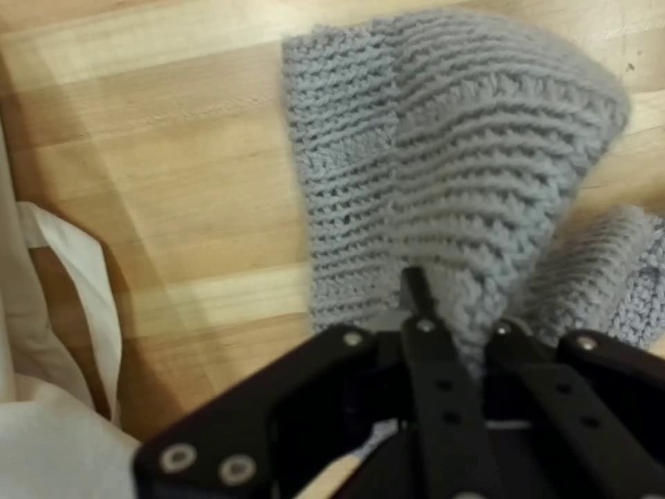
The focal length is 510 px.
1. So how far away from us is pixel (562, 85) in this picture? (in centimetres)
Looks like 14.4cm.
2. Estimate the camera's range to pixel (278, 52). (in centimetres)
It's roughly 23.6cm from the lens.
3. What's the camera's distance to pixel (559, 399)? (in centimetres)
Estimated at 9.2cm.
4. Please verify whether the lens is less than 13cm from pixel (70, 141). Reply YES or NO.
NO.
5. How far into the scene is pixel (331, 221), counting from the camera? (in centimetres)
I'd estimate 24.2cm.
